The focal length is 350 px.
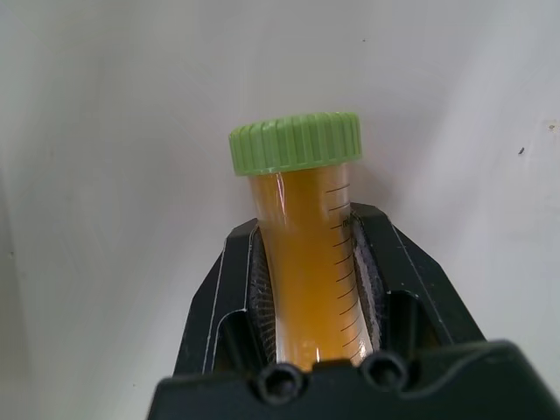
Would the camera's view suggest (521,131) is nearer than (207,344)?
No

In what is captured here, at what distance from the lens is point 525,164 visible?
0.332 ft

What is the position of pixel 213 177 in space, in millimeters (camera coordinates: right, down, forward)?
(-18, -10, 100)

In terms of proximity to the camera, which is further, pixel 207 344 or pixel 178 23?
pixel 178 23

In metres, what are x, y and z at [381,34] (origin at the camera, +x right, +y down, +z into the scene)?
(0.030, -0.049, 0.094)

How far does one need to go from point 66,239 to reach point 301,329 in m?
0.082

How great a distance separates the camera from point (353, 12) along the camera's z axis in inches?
3.69

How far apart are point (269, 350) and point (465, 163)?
0.077m

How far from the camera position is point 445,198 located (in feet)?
0.333

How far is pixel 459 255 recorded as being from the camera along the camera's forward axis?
10.6cm

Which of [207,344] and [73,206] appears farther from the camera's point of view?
[73,206]

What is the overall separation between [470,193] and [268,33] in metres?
0.075

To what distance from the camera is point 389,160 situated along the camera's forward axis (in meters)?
0.098

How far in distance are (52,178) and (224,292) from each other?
3.04 inches

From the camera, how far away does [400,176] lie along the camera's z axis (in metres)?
0.099

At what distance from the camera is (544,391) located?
48mm

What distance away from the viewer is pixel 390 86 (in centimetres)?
9.6

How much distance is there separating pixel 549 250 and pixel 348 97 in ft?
0.262

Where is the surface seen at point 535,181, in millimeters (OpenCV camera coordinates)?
(79, -9, 102)

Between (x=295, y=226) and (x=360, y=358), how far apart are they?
0.045 meters

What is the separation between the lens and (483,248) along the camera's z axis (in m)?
0.106
